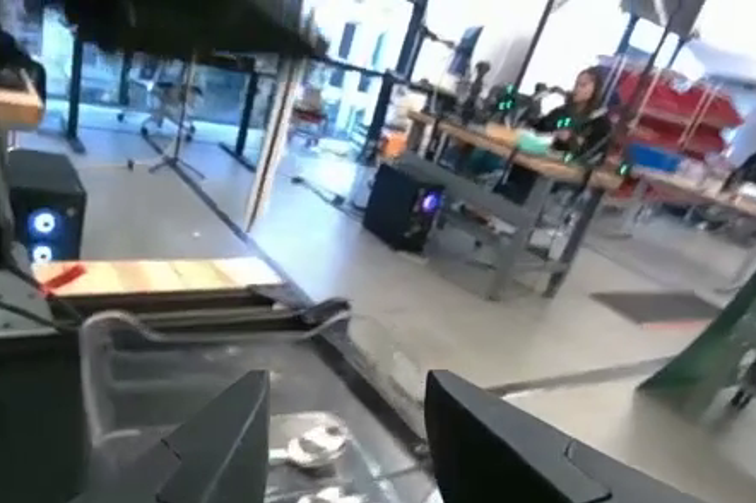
How far ahead of the fingertips is the spoon at pixel (313, 450), measured along the gripper's pointing direction? Give it in cm.
29.9
Give the two-axis move, ignoring depth, that centers the gripper on the spoon at pixel (313, 450). Give it in cm.
left 0.6, then down 22.7
